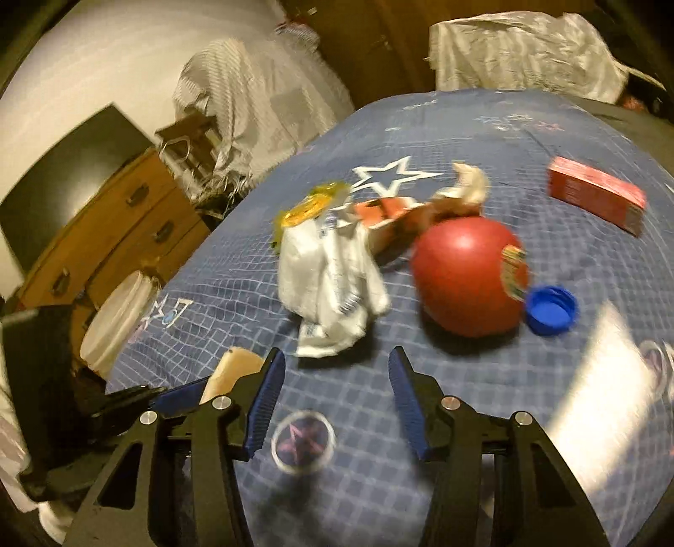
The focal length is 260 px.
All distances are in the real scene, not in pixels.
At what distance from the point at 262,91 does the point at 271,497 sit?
182.0cm

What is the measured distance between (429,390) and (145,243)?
1.183m

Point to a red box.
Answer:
(598, 197)

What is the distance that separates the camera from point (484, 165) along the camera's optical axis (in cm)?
32.4

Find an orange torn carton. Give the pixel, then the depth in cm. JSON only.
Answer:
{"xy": [387, 214], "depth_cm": 21.8}

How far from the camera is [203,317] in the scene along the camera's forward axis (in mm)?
291

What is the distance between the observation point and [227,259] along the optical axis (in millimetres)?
380

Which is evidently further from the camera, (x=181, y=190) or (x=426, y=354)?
(x=181, y=190)

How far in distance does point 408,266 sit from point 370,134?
546 mm

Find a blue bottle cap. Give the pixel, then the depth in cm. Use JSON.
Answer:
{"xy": [552, 309], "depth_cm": 14.3}

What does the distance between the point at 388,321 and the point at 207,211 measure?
125.1 centimetres

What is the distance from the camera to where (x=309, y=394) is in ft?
0.589

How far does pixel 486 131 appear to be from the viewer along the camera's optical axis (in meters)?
0.415

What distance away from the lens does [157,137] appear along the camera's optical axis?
1.152m

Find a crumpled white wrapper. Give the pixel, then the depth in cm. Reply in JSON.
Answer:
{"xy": [332, 273], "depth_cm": 17.4}

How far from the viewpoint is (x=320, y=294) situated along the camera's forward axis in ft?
0.580

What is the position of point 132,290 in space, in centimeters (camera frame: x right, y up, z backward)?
(-47.4, -1.5, -46.7)

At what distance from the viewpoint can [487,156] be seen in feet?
1.108

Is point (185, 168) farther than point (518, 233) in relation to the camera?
Yes

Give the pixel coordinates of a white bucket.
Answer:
(116, 324)

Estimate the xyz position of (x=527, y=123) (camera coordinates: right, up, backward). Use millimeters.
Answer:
(454, 381, -394)

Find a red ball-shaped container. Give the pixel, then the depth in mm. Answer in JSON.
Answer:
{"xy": [467, 277], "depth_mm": 137}

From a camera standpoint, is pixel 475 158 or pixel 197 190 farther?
pixel 197 190
